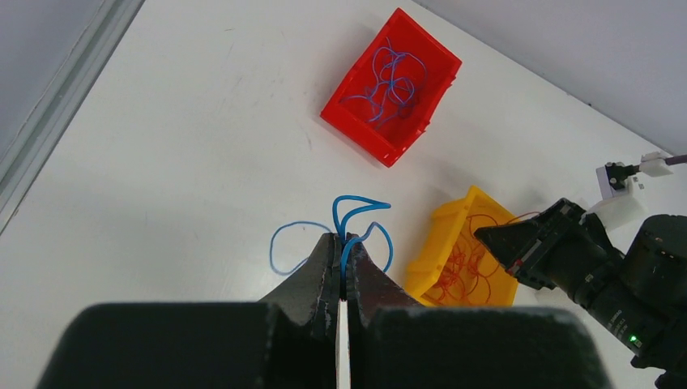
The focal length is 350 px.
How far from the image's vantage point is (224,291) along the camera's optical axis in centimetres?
41.3

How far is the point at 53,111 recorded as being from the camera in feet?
1.311

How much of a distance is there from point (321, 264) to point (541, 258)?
333 mm

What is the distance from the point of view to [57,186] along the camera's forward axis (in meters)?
0.382

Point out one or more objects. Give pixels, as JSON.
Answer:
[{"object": "single blue cable", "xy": [356, 197]}]

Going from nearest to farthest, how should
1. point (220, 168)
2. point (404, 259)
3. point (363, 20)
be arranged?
point (220, 168) < point (404, 259) < point (363, 20)

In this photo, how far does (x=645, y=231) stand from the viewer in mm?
277

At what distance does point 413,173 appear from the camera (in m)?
0.528

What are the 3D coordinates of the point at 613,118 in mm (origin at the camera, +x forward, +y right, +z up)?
(727, 569, 166)

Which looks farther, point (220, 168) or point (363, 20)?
point (363, 20)

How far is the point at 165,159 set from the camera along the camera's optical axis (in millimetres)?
422

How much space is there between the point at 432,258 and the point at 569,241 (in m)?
0.155

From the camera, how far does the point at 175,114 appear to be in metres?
0.436

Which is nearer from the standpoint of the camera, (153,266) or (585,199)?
(153,266)

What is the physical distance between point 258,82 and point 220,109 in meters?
0.065

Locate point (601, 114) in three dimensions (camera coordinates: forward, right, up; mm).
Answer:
(701, 524, 168)

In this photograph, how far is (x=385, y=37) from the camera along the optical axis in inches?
19.21

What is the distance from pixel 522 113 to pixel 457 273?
33.0 cm
